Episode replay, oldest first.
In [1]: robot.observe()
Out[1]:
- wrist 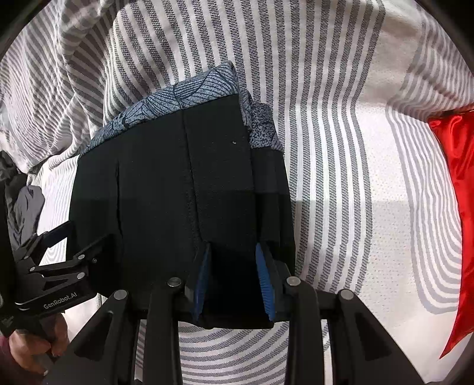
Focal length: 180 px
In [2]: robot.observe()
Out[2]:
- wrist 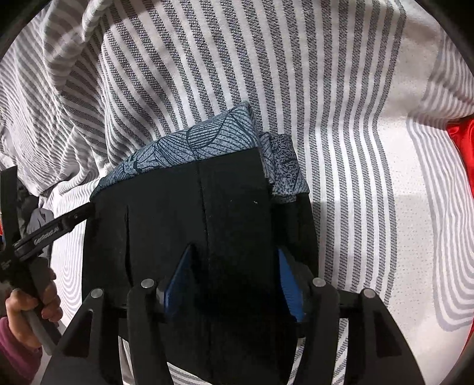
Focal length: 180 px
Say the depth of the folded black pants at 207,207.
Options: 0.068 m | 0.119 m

0.119 m

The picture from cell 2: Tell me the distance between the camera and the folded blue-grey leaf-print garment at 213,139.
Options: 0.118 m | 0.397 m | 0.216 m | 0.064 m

0.118 m

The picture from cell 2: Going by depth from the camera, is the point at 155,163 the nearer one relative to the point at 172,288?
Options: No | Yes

No

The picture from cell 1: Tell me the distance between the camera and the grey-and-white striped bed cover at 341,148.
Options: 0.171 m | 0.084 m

0.171 m

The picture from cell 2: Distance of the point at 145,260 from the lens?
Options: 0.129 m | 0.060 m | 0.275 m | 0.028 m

0.129 m

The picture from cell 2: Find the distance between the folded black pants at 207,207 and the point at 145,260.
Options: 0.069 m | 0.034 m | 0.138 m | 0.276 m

0.069 m

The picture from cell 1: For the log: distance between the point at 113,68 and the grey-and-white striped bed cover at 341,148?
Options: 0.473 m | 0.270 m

0.270 m

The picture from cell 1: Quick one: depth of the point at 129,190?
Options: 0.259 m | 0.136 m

0.136 m

